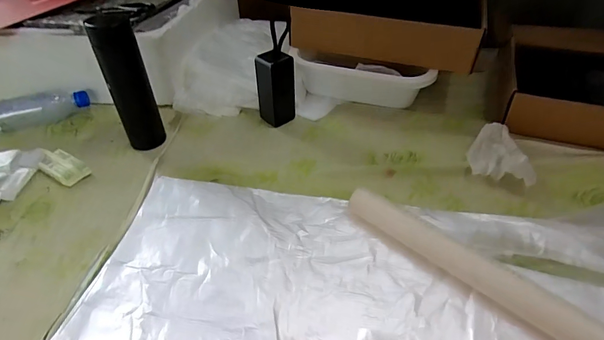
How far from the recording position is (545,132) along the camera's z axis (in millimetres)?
692

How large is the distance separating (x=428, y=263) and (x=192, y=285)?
0.286 metres

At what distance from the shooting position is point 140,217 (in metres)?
0.520

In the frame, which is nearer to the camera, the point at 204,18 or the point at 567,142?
the point at 567,142

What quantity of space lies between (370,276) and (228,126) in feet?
1.345

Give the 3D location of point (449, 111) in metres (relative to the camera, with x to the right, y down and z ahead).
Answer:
(0.295, -0.118, 0.741)

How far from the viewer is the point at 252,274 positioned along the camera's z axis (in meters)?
0.449

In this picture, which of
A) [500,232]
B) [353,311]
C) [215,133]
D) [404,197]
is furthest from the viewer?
[215,133]

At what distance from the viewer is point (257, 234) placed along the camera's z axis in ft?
1.609

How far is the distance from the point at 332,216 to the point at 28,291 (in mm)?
397

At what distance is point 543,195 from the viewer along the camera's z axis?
546 mm

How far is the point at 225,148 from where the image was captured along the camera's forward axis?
66.2 cm

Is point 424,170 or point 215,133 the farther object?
point 215,133

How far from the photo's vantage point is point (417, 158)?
2.081 feet

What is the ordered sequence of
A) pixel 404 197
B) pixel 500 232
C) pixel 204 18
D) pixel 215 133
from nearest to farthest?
pixel 500 232 → pixel 404 197 → pixel 215 133 → pixel 204 18

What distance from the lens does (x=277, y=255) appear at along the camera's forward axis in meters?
0.467

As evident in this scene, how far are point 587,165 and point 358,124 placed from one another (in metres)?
0.379

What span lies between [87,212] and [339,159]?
0.401 metres

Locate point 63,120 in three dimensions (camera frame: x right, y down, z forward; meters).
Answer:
(-0.487, -0.101, 0.753)

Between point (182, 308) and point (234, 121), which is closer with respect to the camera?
point (182, 308)

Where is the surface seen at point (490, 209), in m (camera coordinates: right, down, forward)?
(0.278, 0.059, 0.545)

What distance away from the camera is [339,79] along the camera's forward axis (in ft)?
2.289

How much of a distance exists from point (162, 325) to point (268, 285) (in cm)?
12.1
